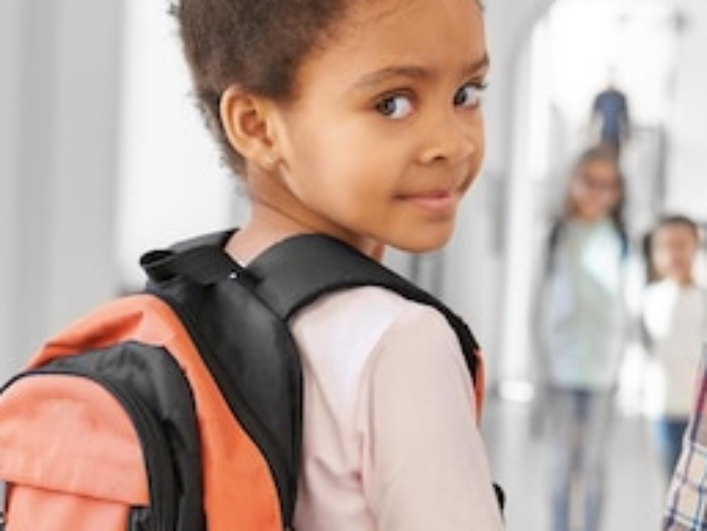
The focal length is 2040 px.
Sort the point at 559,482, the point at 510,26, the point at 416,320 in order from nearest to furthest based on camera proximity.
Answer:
the point at 416,320 < the point at 559,482 < the point at 510,26

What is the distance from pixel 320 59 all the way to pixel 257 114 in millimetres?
77

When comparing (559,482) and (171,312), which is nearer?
(171,312)

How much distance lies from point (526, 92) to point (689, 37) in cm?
466

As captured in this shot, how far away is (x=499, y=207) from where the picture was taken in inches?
795

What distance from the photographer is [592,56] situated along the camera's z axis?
2459 centimetres

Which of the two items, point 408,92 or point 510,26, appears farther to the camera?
point 510,26

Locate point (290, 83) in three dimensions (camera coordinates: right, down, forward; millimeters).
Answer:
(-45, -132, 1500)

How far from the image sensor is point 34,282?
703 cm

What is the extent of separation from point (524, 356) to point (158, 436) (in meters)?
22.9

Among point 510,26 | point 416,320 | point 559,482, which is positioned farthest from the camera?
point 510,26

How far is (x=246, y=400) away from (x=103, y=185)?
6339 mm

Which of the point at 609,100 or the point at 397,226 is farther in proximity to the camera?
the point at 609,100

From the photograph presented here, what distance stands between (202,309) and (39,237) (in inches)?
224

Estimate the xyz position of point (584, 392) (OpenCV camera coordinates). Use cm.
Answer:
(87, 48, 767)

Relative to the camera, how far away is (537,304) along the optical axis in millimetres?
7868

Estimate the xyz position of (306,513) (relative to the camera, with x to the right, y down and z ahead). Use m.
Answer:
(-0.03, 0.17, 1.42)

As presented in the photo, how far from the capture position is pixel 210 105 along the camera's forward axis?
61.8 inches

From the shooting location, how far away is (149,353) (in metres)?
1.40

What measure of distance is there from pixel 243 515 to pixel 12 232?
17.8ft

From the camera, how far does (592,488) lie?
25.2 ft

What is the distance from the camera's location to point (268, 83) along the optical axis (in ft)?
4.93

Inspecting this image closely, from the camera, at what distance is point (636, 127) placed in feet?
80.8
